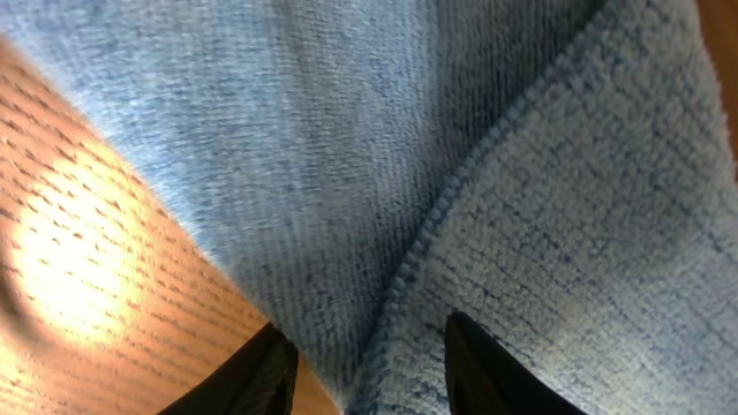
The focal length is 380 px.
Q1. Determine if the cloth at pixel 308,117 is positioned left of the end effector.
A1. Yes.

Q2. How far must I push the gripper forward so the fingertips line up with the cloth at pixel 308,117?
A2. Approximately 0.011 m.

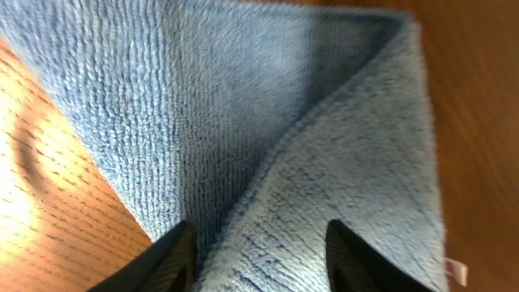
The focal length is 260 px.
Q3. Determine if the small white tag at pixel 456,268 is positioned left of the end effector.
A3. No.

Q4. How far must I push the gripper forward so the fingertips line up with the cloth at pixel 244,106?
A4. Approximately 0.030 m.

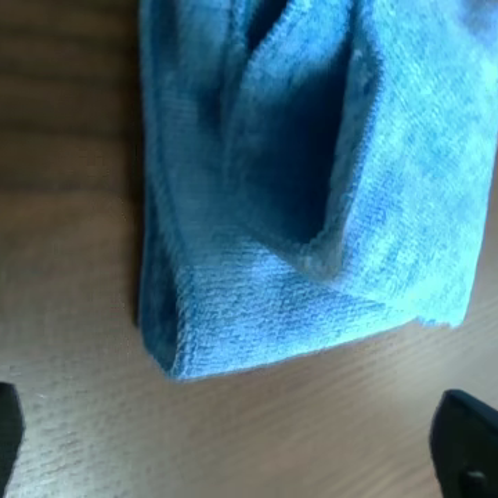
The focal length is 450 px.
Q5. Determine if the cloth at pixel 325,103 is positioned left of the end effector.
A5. No.

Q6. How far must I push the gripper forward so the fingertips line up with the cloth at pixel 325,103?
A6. Approximately 0.054 m.

